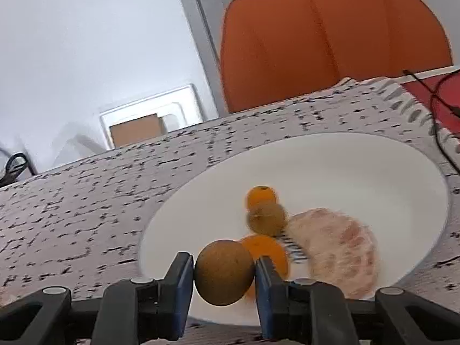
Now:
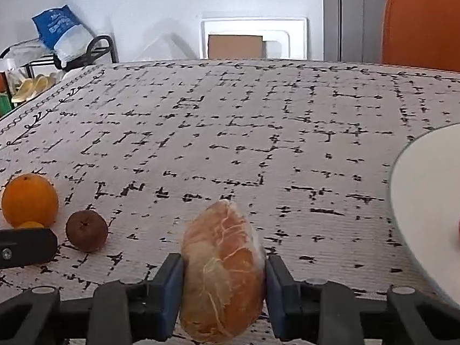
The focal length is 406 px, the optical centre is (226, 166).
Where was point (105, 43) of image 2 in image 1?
[21, 160]
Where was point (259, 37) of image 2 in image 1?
[154, 115]
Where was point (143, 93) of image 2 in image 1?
[24, 206]
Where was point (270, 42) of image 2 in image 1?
[165, 116]
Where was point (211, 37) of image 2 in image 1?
[111, 128]
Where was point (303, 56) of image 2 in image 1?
[198, 119]
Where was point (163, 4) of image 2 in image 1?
[62, 110]
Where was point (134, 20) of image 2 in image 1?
[40, 133]
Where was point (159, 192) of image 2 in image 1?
[27, 278]
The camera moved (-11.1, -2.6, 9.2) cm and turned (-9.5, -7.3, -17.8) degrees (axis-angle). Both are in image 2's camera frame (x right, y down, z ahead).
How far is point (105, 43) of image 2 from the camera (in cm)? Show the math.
Match in image 1: (21, 160)
Lens distortion: too large to triangulate
Depth by eye ≈ 189.3 cm
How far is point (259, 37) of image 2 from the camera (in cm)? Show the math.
Match in image 1: (154, 115)
Lens distortion: too large to triangulate
Depth by eye ≈ 167.5 cm
